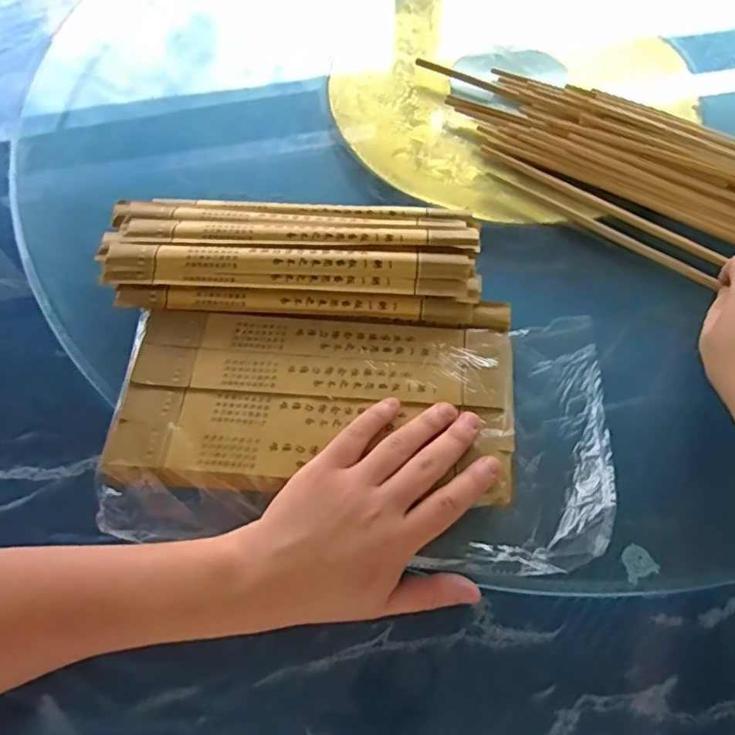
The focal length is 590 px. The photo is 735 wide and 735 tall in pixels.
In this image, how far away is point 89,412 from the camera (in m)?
0.447

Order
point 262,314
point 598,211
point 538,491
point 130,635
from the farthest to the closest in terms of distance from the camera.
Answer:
1. point 598,211
2. point 262,314
3. point 538,491
4. point 130,635

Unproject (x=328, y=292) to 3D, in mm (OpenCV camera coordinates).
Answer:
(-28, -54, 429)

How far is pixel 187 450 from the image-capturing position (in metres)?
0.390

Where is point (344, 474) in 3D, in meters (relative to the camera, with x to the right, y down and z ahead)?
(-0.014, 0.066, 0.362)

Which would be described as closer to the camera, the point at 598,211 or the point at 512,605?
the point at 512,605

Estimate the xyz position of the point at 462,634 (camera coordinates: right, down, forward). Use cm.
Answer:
(6.2, 17.5, 38.6)

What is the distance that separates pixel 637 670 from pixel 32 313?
1.757 ft

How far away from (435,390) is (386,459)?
0.229ft

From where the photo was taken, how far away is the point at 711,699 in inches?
14.45

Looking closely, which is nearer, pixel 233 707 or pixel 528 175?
pixel 233 707

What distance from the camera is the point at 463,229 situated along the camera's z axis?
0.439m

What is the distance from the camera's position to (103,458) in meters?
0.392

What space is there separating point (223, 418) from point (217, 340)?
6.1 cm

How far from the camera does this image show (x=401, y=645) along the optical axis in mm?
384

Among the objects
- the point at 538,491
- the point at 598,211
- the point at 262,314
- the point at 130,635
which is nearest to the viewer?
the point at 130,635

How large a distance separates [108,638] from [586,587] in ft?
0.940

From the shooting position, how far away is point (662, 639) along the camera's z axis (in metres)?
0.384

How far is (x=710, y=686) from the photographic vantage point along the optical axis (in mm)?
371

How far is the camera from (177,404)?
15.96 inches

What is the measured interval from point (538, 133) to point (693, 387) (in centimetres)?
25.9

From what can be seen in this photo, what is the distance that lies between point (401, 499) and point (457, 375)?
0.102m

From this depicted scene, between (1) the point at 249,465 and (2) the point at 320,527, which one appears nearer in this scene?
(2) the point at 320,527
